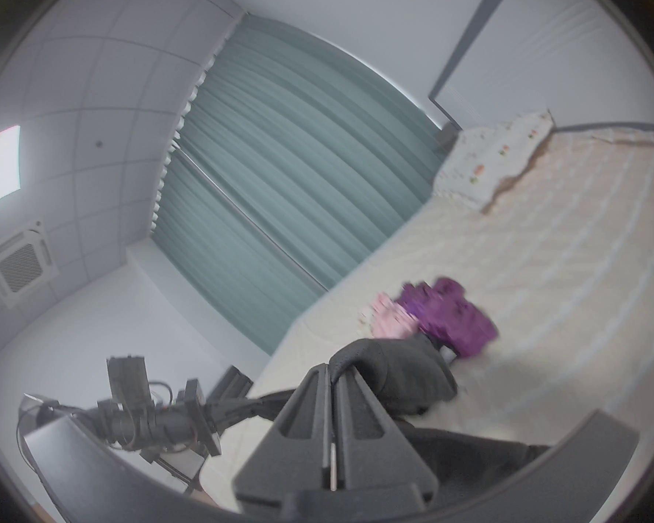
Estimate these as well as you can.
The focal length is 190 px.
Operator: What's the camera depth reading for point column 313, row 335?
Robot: about 3.3 feet
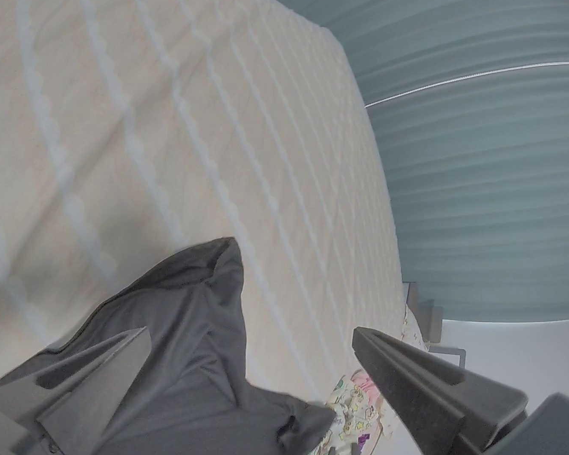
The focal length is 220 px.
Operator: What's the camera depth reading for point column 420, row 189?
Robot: about 4.2 feet
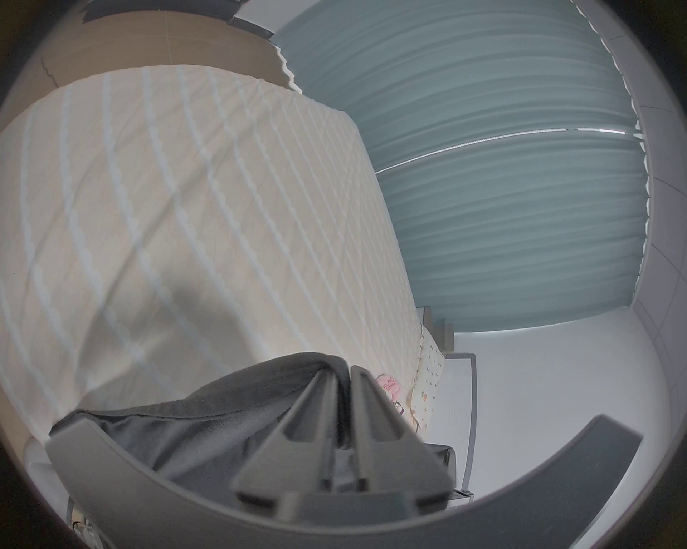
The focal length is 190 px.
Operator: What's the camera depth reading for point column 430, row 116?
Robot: about 3.0 feet
